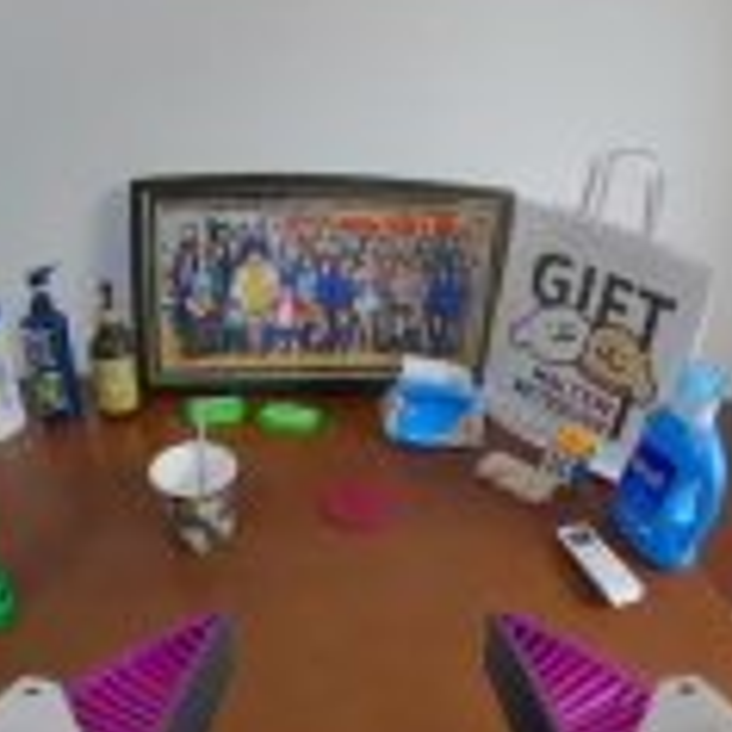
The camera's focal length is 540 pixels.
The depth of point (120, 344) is 75 cm.
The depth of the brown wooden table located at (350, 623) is 49 cm.
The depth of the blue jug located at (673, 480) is 55 cm.
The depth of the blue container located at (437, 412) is 78 cm.
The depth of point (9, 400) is 70 cm.
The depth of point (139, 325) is 81 cm.
